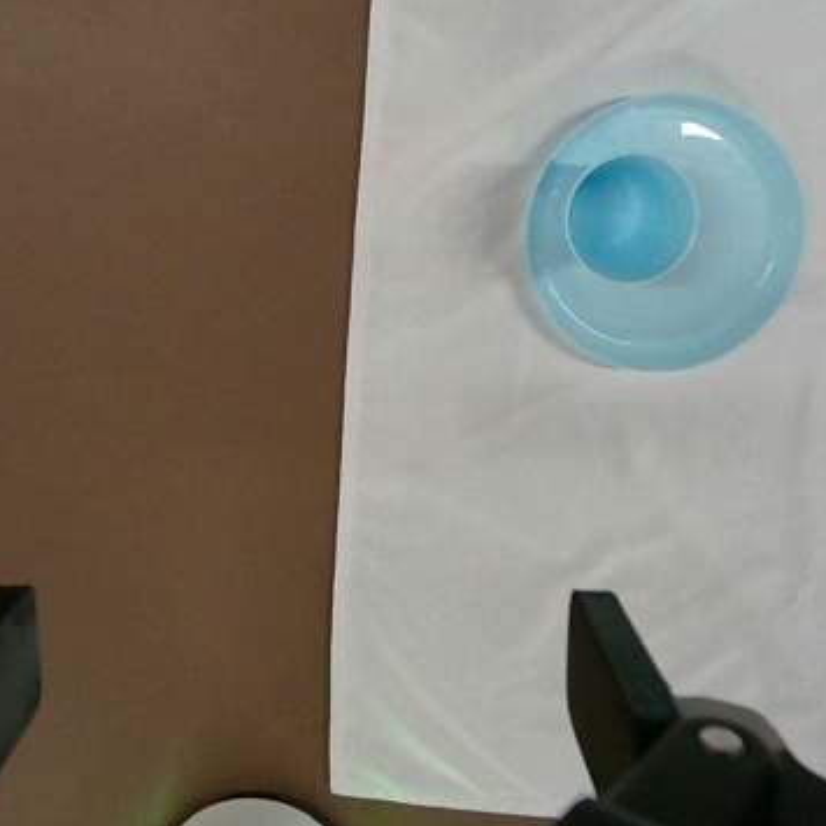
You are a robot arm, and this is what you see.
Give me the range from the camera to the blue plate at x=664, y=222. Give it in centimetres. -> That's 59.9cm.
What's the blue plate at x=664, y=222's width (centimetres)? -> Best guess: 18.1cm.
